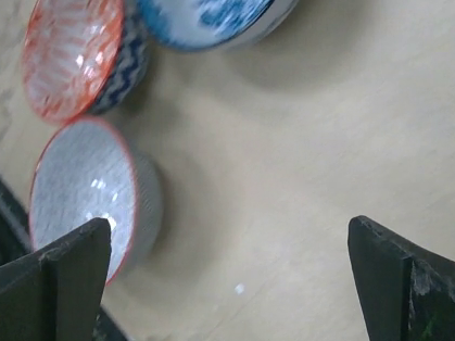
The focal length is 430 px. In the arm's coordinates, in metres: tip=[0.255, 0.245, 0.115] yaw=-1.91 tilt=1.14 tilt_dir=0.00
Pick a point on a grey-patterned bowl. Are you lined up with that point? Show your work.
Grey-patterned bowl: at (92, 174)
Spot straight below the gripper: (343, 228)
Gap right in the image ~ -0.191 m
Gap up in the image ~ 0.044 m
Image right, in the arm's axes = (cos(yaw), sin(yaw)) = (cos(-1.91), sin(-1.91)) = (-0.333, -0.943)
Image up, in the arm's axes = (-sin(yaw), cos(yaw)) = (0.943, -0.333)
Move = gap right * image right + gap up * image up = -0.191 * (-0.333, -0.943) + 0.044 * (0.943, -0.333) = (0.105, 0.165) m
Goal = tip + move = (0.255, 0.245) + (0.105, 0.165) = (0.360, 0.410) m
Distance to move = sqrt(0.105**2 + 0.165**2) = 0.196 m
Lined up (within 0.02 m)? 0.196 >= 0.02, so no
